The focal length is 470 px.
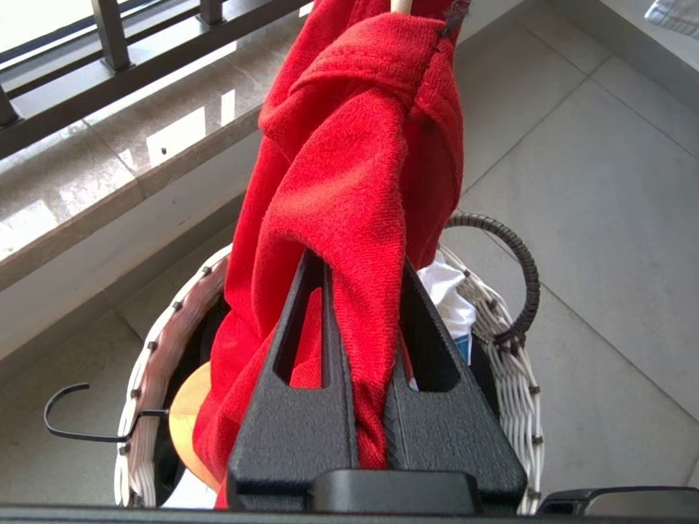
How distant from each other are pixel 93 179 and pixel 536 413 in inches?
19.40

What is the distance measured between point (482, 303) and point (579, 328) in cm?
55.9

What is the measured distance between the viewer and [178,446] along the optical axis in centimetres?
35.5

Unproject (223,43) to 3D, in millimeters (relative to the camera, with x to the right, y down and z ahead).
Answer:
(-156, -271, 577)

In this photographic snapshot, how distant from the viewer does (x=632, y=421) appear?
86.6cm

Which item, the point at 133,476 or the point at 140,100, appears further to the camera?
the point at 140,100

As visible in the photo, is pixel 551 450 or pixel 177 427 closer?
pixel 177 427

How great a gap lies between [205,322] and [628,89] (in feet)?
4.263

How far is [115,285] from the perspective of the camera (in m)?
0.674

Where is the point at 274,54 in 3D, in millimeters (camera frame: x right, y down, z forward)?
(-103, -281, 638)

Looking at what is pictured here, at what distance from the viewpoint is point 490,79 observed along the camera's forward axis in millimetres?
1185

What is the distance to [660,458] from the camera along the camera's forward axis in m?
0.849

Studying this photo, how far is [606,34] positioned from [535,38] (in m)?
0.213

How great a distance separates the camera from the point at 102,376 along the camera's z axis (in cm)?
66.7

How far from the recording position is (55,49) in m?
0.500

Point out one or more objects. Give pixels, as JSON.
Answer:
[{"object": "dark hanger hook", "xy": [87, 437]}]

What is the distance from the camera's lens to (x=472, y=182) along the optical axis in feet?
3.318

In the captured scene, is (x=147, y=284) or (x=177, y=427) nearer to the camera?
(x=177, y=427)
